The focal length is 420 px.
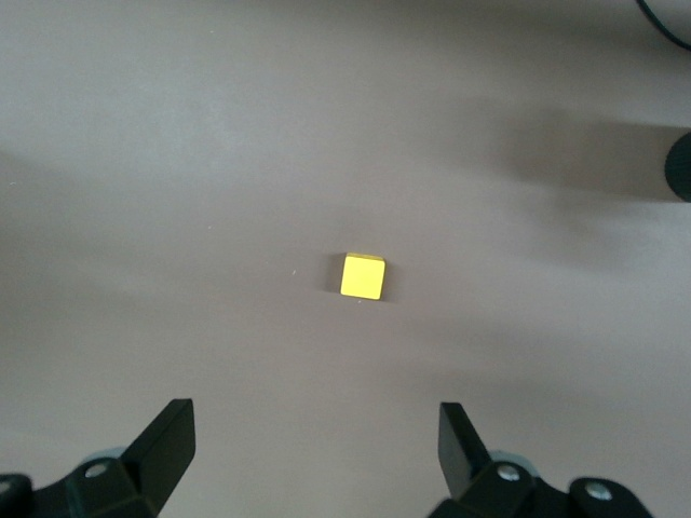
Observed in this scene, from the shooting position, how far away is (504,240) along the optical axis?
55.2cm

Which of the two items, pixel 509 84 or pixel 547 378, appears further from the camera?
pixel 547 378

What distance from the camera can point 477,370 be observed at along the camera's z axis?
1.889 ft

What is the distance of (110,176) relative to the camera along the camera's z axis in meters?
0.56

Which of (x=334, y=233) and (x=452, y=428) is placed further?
(x=334, y=233)

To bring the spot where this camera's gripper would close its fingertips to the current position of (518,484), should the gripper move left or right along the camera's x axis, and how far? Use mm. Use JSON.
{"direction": "right", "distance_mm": 52}

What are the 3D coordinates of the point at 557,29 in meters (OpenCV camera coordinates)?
(0.261, -0.288, 0.516)

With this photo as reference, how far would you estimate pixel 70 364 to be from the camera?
595 millimetres

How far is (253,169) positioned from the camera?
0.55 metres

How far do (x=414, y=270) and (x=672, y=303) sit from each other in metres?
0.35

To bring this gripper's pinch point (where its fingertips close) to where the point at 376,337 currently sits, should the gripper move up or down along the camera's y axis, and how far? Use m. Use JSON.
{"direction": "down", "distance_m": 0.046}

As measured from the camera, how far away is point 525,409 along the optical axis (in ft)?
1.90

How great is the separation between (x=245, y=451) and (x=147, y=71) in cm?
53.9

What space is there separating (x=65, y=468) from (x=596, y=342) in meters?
0.79

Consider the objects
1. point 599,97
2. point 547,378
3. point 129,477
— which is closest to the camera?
point 129,477

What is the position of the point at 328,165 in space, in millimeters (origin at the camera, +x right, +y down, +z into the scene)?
(-26, -124, 547)

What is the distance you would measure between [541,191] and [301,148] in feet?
1.04

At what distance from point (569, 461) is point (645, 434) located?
110 mm

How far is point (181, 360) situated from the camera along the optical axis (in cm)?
58.8

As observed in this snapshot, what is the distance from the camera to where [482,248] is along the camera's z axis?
0.55m

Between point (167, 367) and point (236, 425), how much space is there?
129 mm

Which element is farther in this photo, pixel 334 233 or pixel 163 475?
pixel 334 233

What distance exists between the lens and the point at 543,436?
0.58m

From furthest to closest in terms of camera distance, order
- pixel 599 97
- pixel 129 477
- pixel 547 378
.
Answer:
pixel 547 378 → pixel 599 97 → pixel 129 477

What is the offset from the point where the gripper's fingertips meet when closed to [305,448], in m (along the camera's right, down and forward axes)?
(-0.051, 0.211, 0.435)

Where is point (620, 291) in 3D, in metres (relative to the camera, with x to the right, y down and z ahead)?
(0.364, 0.042, 0.555)

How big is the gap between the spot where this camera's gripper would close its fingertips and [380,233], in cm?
40.8
